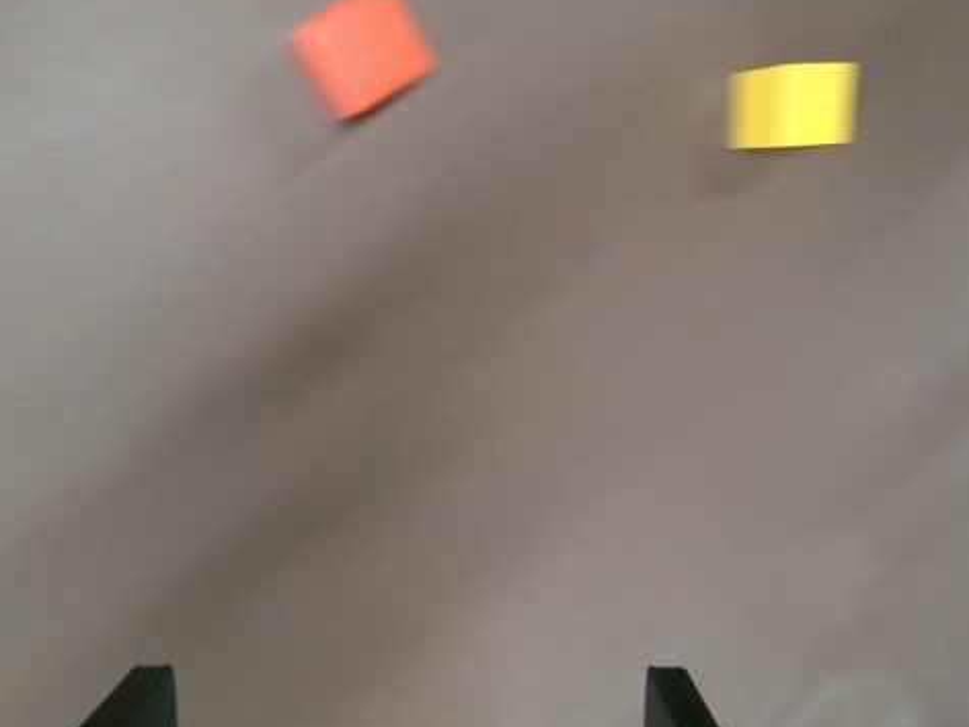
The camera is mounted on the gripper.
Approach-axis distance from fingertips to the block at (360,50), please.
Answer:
252 millimetres or so.
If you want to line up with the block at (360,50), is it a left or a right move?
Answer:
For the block at (360,50), it's left.
